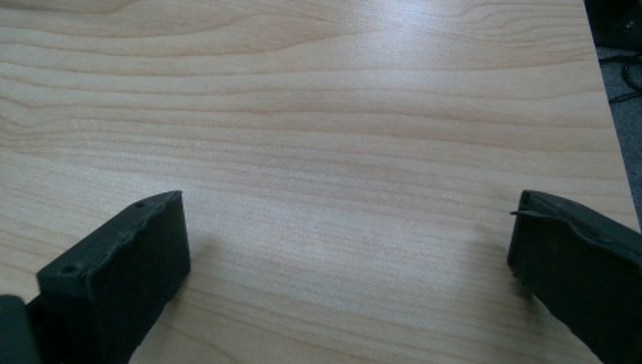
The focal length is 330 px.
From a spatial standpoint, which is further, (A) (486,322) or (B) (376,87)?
(B) (376,87)

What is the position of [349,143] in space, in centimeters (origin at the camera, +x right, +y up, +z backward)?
(1.0, 1.3, -11.6)

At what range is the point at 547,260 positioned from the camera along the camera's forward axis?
0.235 feet

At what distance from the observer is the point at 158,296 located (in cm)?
7.3

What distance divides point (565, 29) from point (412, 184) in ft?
0.352

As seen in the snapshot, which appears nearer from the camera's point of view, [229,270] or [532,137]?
[229,270]

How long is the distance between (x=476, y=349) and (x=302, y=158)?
75mm

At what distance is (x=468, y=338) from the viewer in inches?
3.44

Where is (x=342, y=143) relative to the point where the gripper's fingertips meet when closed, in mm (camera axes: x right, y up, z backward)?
(-1, 20, -4)

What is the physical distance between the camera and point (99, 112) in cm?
12.2

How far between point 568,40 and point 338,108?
10.6cm

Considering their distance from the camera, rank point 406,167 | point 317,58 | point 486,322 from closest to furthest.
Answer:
1. point 486,322
2. point 406,167
3. point 317,58

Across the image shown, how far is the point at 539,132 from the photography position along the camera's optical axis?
118 mm

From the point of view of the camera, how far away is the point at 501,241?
0.100 meters

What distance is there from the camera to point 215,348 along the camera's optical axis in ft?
0.283

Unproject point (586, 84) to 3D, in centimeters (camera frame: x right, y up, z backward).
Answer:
(10.5, 3.8, -12.9)

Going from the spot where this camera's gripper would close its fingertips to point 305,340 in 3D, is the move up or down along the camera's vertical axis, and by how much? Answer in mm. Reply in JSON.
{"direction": "down", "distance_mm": 36}

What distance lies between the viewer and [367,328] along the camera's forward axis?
89 millimetres

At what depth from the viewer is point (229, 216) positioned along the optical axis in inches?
4.08

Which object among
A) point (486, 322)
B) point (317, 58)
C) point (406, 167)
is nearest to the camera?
point (486, 322)

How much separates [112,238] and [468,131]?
0.113m

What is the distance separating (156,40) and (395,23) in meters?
0.104

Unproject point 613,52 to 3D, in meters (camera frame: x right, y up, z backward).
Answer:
(1.062, 0.467, -1.184)

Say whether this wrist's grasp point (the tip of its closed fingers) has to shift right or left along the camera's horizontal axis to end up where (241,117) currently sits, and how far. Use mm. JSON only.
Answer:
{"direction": "left", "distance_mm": 38}

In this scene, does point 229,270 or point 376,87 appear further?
point 376,87

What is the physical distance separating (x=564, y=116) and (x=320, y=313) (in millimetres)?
113

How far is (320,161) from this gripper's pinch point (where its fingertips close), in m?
0.016
